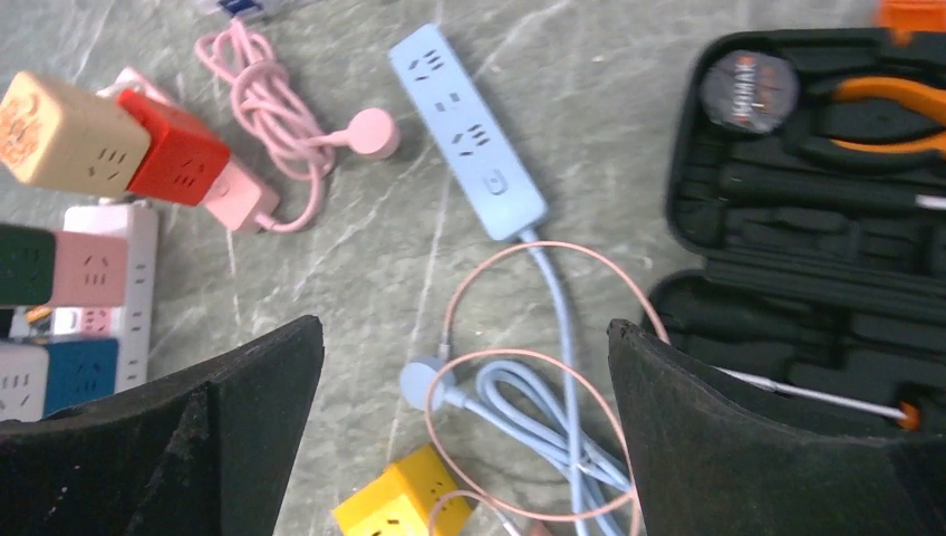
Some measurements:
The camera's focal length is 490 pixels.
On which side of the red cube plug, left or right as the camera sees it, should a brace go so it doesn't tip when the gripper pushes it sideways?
Left
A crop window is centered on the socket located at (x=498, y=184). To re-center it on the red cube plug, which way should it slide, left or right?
Left
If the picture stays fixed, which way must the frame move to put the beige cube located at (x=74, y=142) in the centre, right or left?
Left
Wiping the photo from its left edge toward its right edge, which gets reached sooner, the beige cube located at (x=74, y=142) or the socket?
The beige cube
